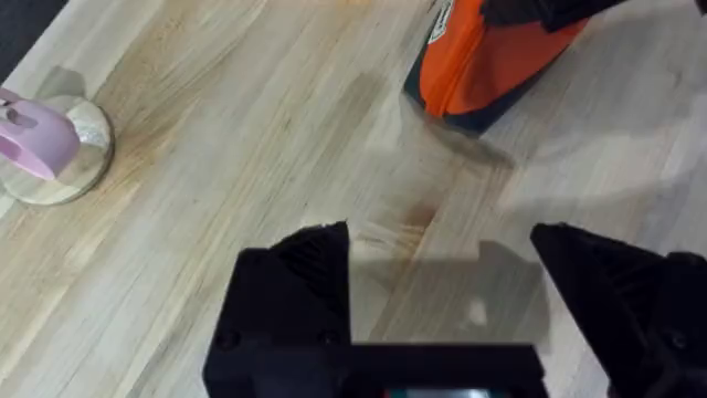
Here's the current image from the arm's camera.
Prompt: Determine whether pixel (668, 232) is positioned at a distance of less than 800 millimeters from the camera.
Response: yes

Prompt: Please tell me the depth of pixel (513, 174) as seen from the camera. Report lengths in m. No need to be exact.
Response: roughly 0.32 meters

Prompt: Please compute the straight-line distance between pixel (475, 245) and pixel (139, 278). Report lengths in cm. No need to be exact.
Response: roughly 27 centimeters

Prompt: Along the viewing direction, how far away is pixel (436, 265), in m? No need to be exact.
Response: roughly 0.31 meters

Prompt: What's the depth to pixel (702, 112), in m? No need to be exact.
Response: roughly 0.32 meters

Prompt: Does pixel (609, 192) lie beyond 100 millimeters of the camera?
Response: yes

